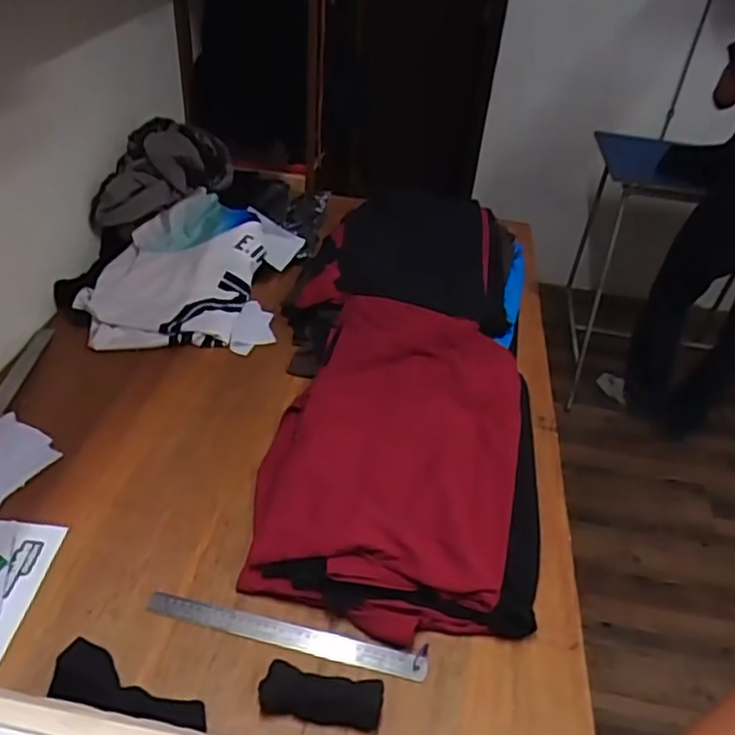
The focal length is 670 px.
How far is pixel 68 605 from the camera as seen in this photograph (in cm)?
77.1

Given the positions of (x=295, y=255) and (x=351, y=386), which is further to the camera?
(x=295, y=255)

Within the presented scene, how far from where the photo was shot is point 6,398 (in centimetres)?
99.4

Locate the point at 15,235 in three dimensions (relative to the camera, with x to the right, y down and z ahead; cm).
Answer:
(-63.6, -23.9, 121.5)

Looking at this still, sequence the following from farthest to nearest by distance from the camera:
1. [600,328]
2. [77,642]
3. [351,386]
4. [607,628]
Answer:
[600,328] > [607,628] > [351,386] > [77,642]

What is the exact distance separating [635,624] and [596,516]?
35.6 centimetres

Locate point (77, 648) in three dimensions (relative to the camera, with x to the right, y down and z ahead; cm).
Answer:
(-30.2, 29.3, 70.0)

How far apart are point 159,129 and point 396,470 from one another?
871mm

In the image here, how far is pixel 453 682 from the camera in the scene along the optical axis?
0.744 meters

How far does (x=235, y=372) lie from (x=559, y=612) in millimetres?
616

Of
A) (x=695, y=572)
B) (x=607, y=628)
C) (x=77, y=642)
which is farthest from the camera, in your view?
(x=695, y=572)

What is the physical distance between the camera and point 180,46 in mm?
1504

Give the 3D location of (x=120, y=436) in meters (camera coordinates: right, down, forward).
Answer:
(-0.355, 0.100, 0.967)

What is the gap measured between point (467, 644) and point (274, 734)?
0.237m

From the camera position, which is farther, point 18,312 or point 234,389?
point 18,312

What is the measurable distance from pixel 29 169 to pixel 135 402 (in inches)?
20.58

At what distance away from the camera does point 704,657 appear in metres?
1.674

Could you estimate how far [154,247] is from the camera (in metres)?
1.305

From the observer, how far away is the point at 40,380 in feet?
3.440

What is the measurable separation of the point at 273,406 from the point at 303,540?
298mm

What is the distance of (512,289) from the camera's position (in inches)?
55.69

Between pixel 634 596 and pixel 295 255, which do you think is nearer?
pixel 295 255

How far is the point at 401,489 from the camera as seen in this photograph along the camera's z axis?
0.892 meters
